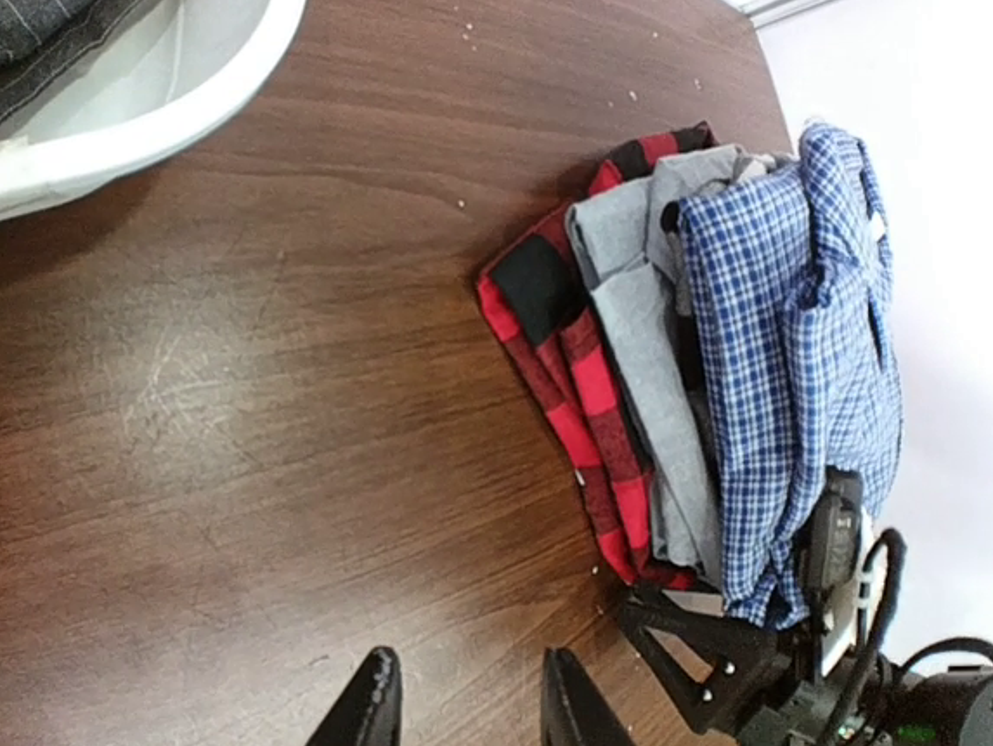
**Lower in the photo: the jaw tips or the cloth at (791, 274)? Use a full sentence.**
In the photo, the jaw tips appear lower than the cloth at (791, 274).

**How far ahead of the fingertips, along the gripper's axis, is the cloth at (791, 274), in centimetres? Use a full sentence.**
Along the gripper's pointing direction, the cloth at (791, 274) lies ahead of the fingertips by 12.9 centimeters.

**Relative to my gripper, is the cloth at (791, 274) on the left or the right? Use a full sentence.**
The side of the gripper that the cloth at (791, 274) is on is the right.

